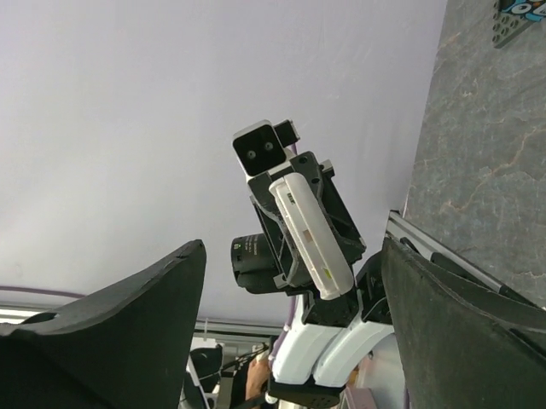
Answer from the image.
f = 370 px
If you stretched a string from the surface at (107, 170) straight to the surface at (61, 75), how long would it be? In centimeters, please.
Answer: approx 18.2 cm
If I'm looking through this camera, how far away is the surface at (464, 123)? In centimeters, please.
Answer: Close to 52.7 cm.
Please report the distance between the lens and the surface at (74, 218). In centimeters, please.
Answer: 73.8 cm.
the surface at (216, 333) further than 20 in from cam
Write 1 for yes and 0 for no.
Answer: 1
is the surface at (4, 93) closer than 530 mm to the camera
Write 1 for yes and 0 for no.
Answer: 0
